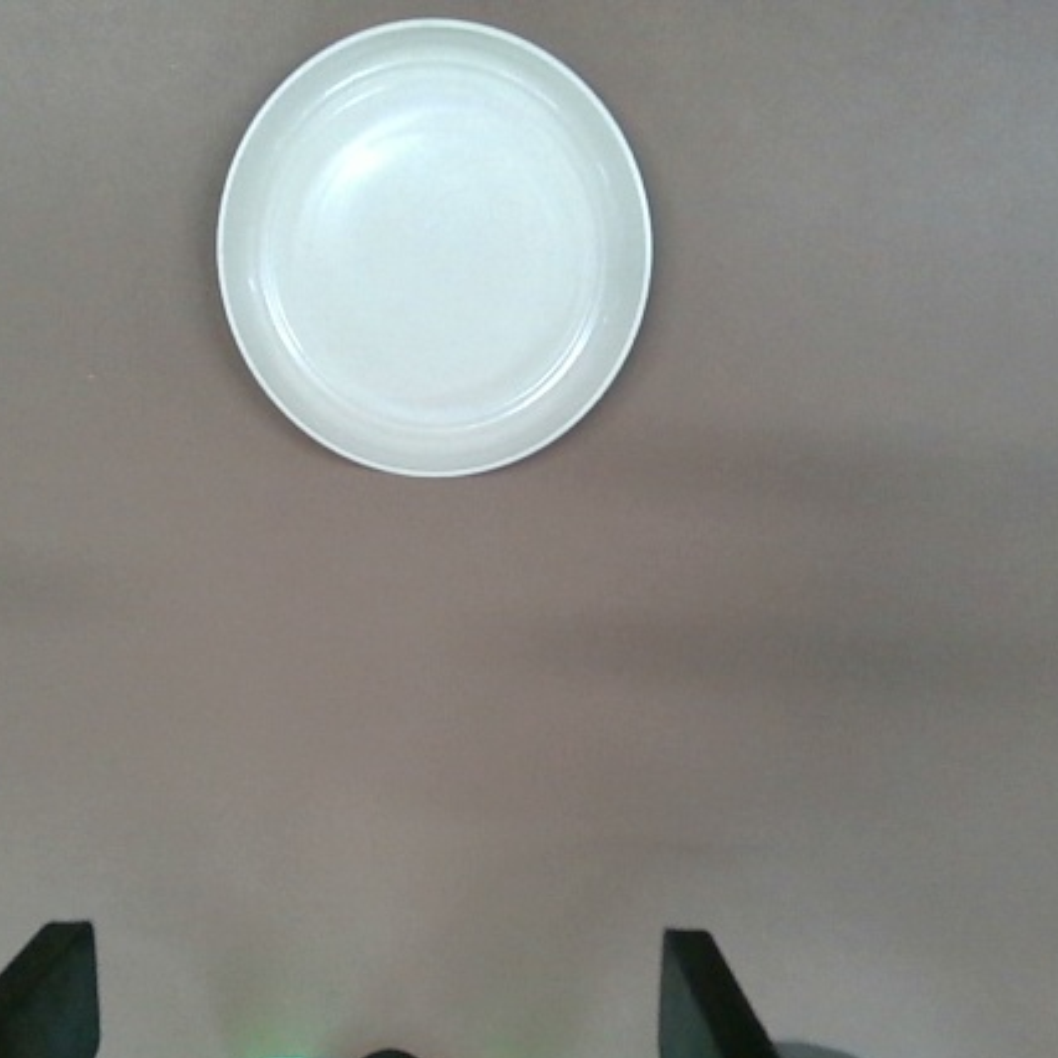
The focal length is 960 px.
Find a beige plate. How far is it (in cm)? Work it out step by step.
Location: (435, 247)
Endpoints: (277, 91), (593, 407)
Size in pixels = sqrt((593 - 277)**2 + (407 - 91)**2) = 447 px
Real size ~ 19.8 cm
Distance from the camera = focal length * real size / size in pixels = 960 * 19.8 / 447 = 42.5 cm
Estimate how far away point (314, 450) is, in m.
0.494
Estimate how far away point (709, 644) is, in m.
0.535
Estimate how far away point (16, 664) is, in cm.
54.0
